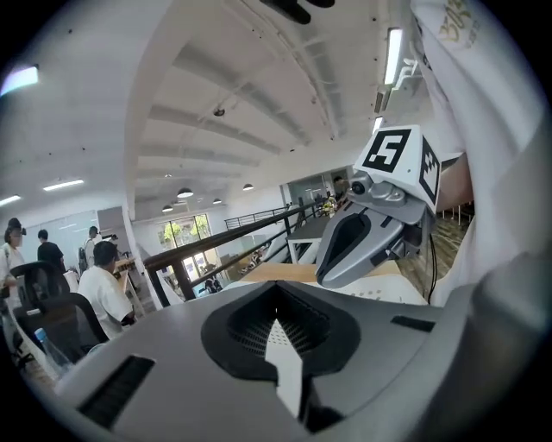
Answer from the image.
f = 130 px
(1) Give me the direct distance from the spot at pixel [186, 226] to the spot at pixel [254, 105]. Measure in m.
Solution: 6.0
(2) Tell me the distance from the viewpoint to the spot at pixel [200, 221]. Measure in m.
Solution: 6.1
(3) what's the real distance the spot at pixel [249, 134] to the spot at pixel [170, 121]
Measure in m.
Solution: 2.6
(4) The spot at pixel [260, 121] — depth in m?
Solution: 3.4
(5) Please compute the straight-line distance between the spot at pixel [200, 221] and the spot at pixel [260, 121]. Measure in m.
Solution: 5.3
